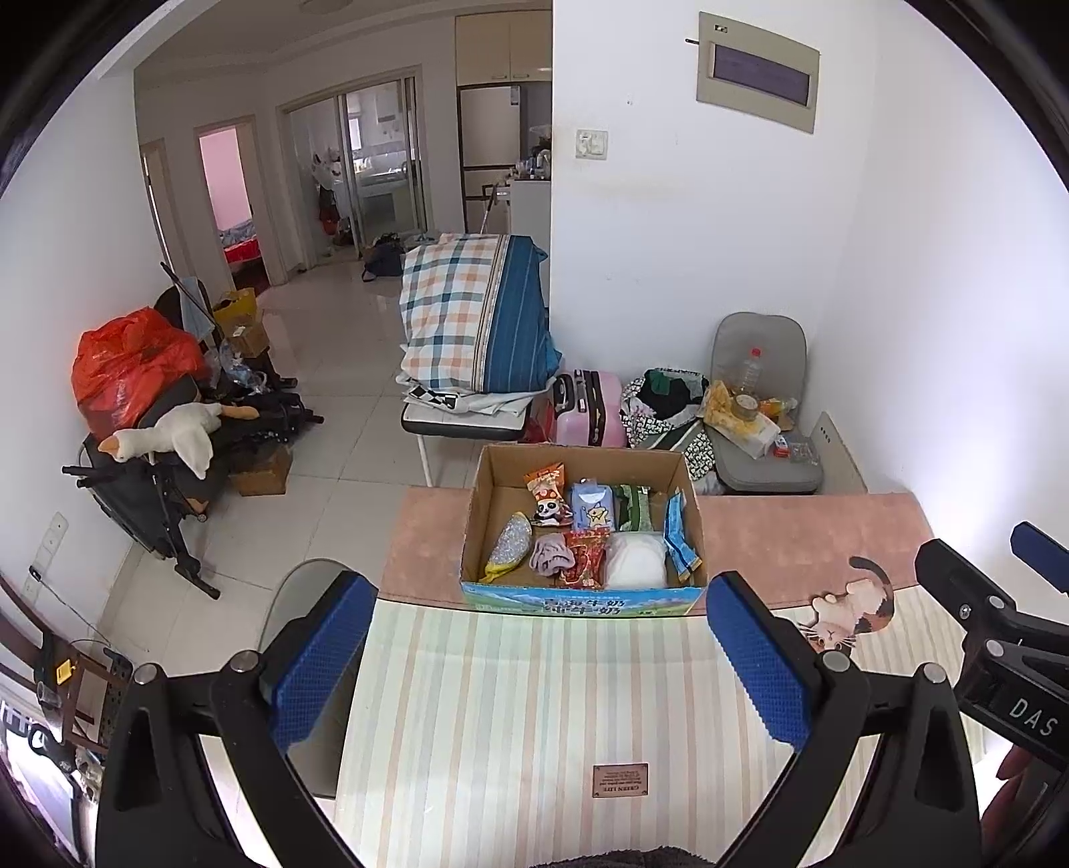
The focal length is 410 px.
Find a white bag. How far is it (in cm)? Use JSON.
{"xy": [635, 563], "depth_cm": 57.3}
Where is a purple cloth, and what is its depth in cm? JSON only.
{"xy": [550, 556], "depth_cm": 56.1}
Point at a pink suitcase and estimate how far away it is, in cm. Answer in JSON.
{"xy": [592, 408], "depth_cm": 125.7}
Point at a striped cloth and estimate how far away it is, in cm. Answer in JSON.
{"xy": [535, 702], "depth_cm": 48.6}
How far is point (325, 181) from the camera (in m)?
3.434
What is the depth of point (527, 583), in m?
0.610
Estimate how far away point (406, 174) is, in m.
3.212
